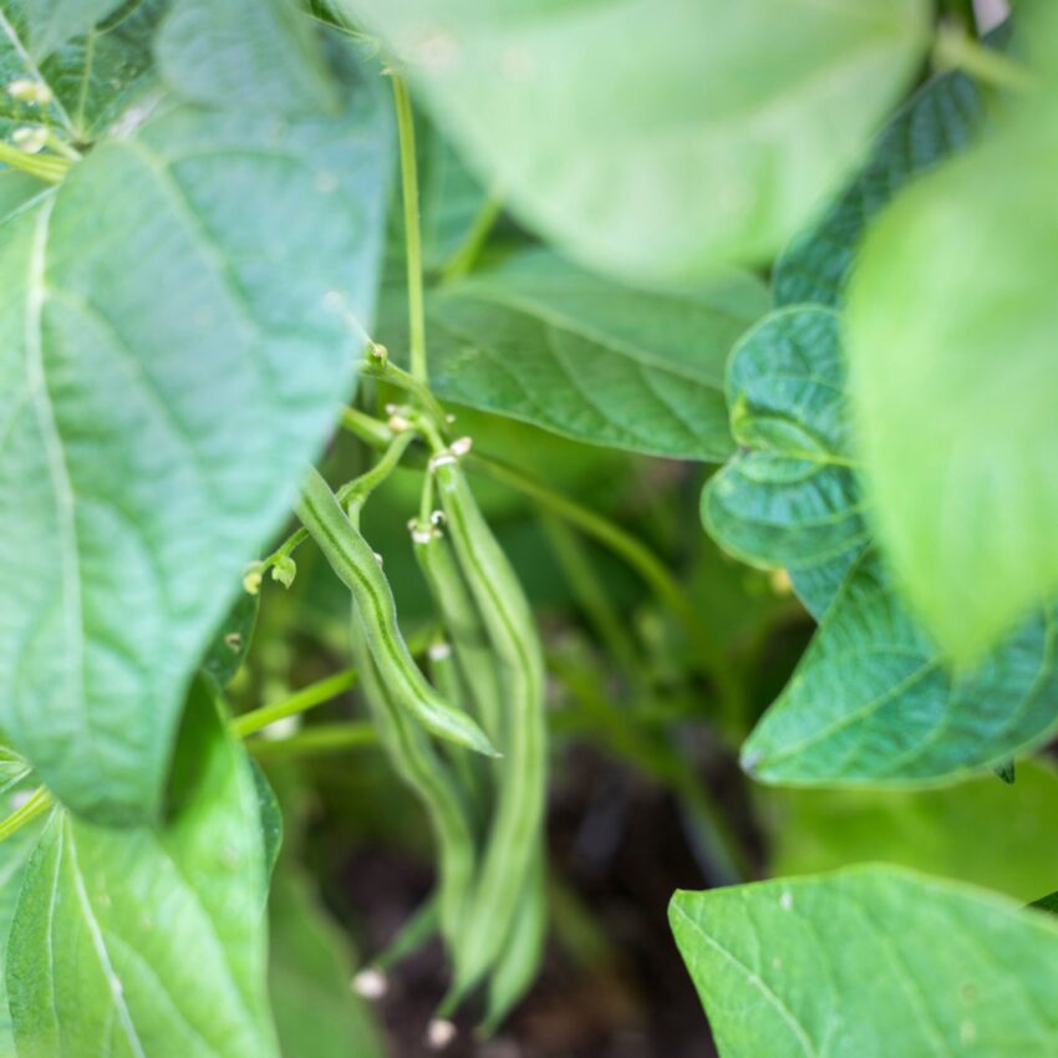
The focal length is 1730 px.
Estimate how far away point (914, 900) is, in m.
0.288
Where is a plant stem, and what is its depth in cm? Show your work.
Location: (412, 228)
Endpoints: (402, 79), (420, 380)
Apparent size = √((420 − 402)² + (380 − 79)²) = 302 px
Physical size ≈ 5.8 cm
Distance from the camera = focal length × physical size ÷ apparent size = 1730 × 5.8 ÷ 302 = 33.2 cm
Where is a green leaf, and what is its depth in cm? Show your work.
Location: (590, 354)
Endpoints: (385, 324), (721, 372)
Apparent size = √((721 − 385)² + (372 − 324)²) = 339 px
Physical size ≈ 7.3 cm
Distance from the camera = focal length × physical size ÷ apparent size = 1730 × 7.3 ÷ 339 = 37.3 cm
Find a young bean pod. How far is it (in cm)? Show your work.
Location: (520, 726)
Endpoints: (436, 437), (491, 965)
Apparent size = √((491 − 436)² + (965 − 437)²) = 531 px
Physical size ≈ 11.2 cm
Distance from the camera = focal length × physical size ÷ apparent size = 1730 × 11.2 ÷ 531 = 36.5 cm
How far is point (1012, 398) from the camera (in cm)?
23.7
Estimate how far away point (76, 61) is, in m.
0.326
